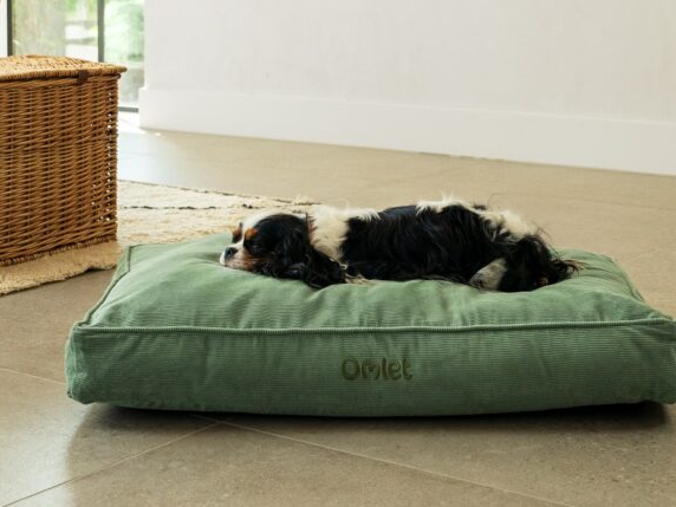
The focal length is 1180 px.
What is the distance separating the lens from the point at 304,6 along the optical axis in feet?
18.5

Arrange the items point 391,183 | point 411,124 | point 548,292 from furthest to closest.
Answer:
point 411,124 → point 391,183 → point 548,292

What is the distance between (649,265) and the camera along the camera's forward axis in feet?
10.3

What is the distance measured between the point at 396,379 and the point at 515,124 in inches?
134

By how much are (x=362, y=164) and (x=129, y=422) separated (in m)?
3.06

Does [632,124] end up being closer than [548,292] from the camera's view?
No

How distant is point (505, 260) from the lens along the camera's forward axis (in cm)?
230

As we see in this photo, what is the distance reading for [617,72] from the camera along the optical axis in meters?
4.90

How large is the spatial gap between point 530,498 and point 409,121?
388 cm

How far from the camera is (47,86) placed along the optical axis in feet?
9.85

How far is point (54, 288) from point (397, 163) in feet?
7.86

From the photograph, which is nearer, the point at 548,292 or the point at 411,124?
the point at 548,292

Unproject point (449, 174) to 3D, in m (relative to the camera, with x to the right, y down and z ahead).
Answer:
(0.45, -0.32, 4.72)

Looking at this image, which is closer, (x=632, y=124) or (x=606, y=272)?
(x=606, y=272)

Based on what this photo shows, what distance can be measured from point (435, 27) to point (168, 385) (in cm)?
365

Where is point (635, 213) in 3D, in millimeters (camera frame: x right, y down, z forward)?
(999, -135, 3929)

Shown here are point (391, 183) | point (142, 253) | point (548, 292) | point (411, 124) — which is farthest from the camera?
point (411, 124)

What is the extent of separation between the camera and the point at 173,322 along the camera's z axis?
1.94 metres

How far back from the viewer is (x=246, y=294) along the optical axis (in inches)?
79.2

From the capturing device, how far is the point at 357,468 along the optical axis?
1.76 m

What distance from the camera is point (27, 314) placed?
257 centimetres

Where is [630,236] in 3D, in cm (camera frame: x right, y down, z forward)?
(88, -5, 353)

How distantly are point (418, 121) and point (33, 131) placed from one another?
2671 mm
